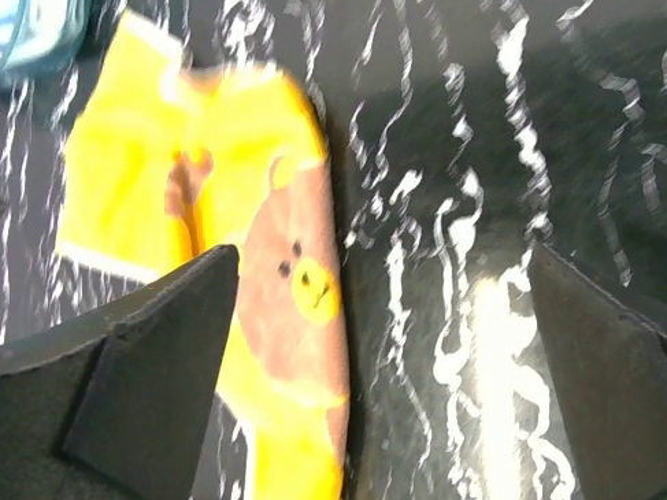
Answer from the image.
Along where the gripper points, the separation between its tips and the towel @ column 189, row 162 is 21.4 centimeters.
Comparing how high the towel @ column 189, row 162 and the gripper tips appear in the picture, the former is higher.
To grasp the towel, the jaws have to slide left.
